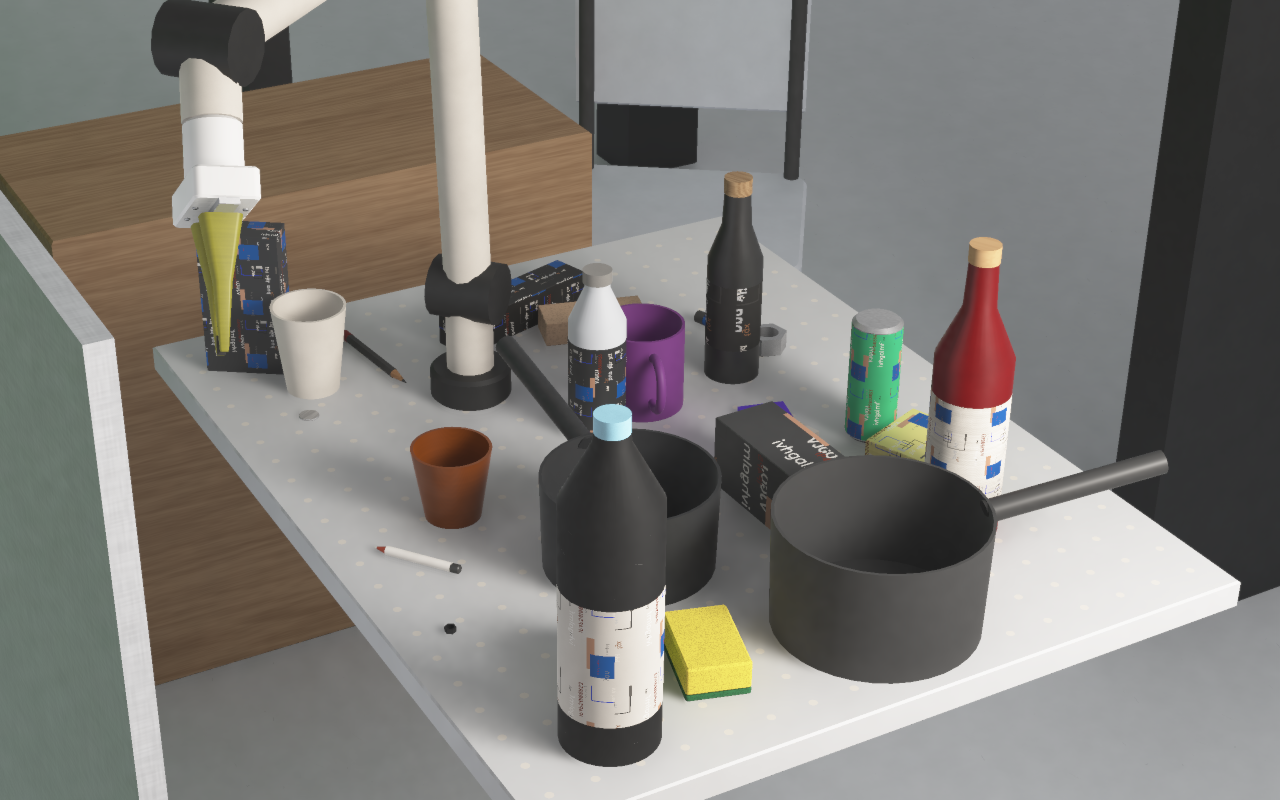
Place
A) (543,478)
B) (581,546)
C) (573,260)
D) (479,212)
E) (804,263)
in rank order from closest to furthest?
(581,546)
(543,478)
(479,212)
(573,260)
(804,263)

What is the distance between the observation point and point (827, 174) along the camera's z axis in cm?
524.8

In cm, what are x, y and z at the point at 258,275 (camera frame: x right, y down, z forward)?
(-40.5, -13.2, 234.6)

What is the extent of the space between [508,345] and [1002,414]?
19.51 inches

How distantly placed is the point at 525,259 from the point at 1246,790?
1.355m

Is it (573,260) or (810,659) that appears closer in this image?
(810,659)

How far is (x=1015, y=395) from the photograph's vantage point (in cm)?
432.1

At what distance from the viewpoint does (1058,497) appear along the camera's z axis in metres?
1.982

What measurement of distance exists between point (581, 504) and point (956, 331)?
49.0 centimetres

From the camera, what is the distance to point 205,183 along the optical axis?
70.01 inches

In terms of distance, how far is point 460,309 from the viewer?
2.290 m

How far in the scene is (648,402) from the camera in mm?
2311

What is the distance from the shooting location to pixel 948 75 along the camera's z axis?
229.32 inches

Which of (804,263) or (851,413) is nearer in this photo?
(851,413)

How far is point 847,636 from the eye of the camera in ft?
6.277

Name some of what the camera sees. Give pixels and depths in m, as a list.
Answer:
- bottle [610, 599]: 1.744 m

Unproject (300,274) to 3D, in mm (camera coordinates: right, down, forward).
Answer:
(-502, -186, 3270)

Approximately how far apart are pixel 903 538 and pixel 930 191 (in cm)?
318.2
